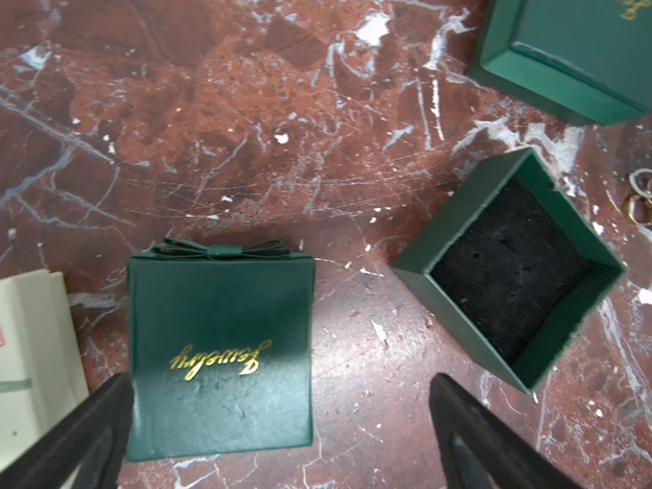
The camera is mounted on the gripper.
With a tolerance of 4 centimetres, is the gripper pointed at the green bow-topped box at (219, 302)? (Y/N)
Y
What's the distance from the claw tips to the green lift-off lid box at (507, 267) in cm? Tell me briefly.
I'd put it at 13.8 centimetres.
How much more forward travel do the fingers need to be level with the green bow-topped box at (219, 302) in cm? Tell me briefly.
The green bow-topped box at (219, 302) is 4.2 centimetres ahead.
